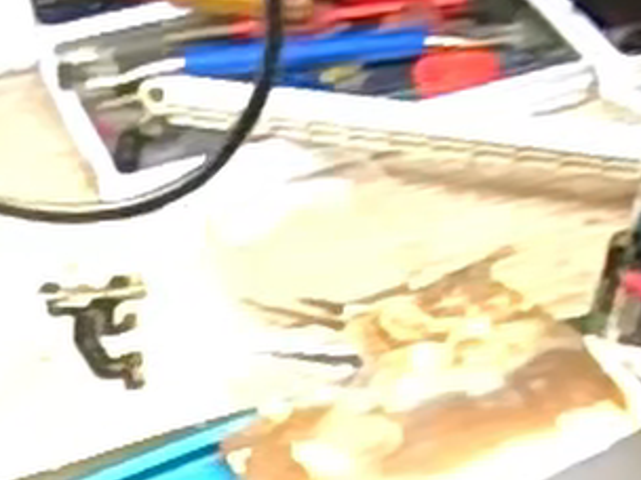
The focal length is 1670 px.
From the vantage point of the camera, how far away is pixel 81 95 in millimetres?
594

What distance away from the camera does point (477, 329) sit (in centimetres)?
49.1

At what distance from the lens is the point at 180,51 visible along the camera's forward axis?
0.619 m

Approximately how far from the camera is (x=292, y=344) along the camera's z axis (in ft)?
1.667

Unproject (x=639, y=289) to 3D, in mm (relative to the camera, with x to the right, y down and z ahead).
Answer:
(97, 16, 527)

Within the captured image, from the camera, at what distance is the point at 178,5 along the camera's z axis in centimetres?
62.3

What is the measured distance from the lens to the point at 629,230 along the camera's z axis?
21.48 inches

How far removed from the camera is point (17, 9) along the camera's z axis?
0.607m

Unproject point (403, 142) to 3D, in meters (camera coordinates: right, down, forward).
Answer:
(0.027, -0.032, 0.564)

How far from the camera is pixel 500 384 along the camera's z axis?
1.568ft

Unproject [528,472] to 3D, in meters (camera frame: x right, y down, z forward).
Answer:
(0.055, 0.063, 0.455)

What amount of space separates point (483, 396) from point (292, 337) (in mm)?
66

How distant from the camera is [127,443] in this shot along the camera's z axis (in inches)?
19.14
